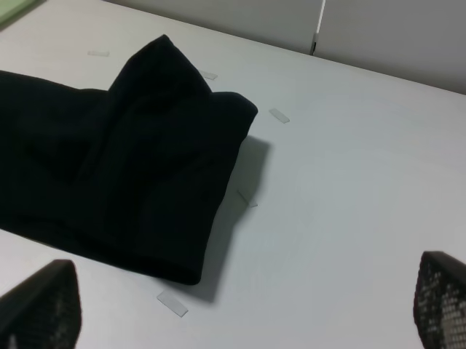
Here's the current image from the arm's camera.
Distance from the fingertips to the shirt at (x=124, y=161): 0.326 metres.
